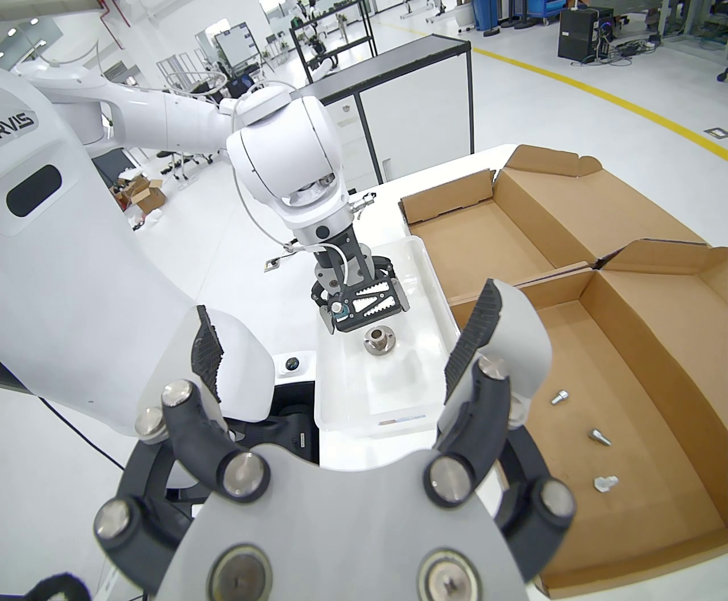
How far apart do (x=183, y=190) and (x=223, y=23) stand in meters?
2.922

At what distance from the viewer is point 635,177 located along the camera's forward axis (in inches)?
56.47

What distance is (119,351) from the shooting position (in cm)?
32.8

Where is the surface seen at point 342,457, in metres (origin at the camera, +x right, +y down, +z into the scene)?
(-0.014, 0.236, 0.377)

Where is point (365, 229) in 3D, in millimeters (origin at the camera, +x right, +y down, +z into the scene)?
(34, -156, 710)

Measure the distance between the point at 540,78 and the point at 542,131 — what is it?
45.89 inches

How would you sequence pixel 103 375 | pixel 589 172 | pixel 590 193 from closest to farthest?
pixel 103 375 < pixel 590 193 < pixel 589 172

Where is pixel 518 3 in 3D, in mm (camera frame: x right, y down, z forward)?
(2584, -4413, 3735)

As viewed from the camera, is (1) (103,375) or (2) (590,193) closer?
(1) (103,375)

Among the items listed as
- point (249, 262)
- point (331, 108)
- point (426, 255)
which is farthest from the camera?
point (249, 262)

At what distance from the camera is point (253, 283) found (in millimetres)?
2007

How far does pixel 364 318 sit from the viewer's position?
0.259 m

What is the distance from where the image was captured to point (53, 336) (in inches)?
10.46

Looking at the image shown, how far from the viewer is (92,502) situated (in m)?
1.274

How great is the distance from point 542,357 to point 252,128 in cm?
28.7

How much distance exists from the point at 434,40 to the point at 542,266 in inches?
37.03

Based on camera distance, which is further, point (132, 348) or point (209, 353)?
point (132, 348)

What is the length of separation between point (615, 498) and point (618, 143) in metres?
2.387

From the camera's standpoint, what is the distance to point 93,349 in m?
0.302

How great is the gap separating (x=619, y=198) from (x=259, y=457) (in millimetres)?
782

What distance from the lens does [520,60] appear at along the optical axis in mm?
3065

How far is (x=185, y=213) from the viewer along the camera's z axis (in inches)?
138.45

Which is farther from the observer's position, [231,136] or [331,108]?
[331,108]
